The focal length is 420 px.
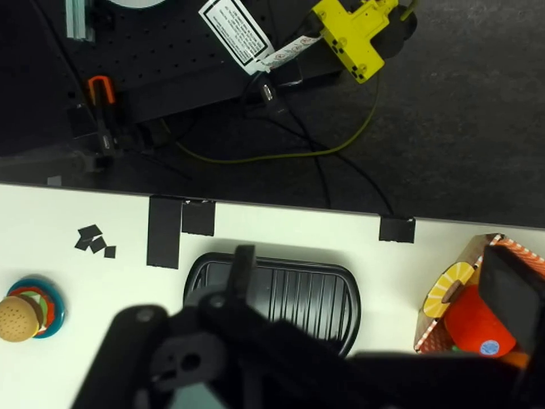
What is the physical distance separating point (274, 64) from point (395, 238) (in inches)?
11.47

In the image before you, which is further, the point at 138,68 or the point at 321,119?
the point at 321,119

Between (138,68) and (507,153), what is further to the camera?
(507,153)

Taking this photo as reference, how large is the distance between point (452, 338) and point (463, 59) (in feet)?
3.404

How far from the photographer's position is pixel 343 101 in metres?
1.362

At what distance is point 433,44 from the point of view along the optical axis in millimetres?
1298

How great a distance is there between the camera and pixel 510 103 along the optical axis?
1299mm

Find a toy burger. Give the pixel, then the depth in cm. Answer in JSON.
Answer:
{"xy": [17, 317], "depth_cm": 60.8}

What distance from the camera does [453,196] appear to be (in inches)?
53.88

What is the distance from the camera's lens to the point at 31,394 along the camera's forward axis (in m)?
0.702

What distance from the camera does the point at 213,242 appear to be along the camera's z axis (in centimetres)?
62.1

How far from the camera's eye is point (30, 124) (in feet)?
2.005

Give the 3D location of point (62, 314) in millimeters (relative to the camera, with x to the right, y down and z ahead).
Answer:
(-328, 172, 663)

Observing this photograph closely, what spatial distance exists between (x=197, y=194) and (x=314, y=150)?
1.440ft

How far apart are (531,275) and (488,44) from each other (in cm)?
139.5

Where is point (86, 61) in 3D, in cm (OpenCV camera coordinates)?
(-25.6, -19.7, 58.6)

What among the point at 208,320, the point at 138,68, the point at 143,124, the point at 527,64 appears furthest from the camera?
the point at 527,64

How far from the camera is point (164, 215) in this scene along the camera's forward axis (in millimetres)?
623
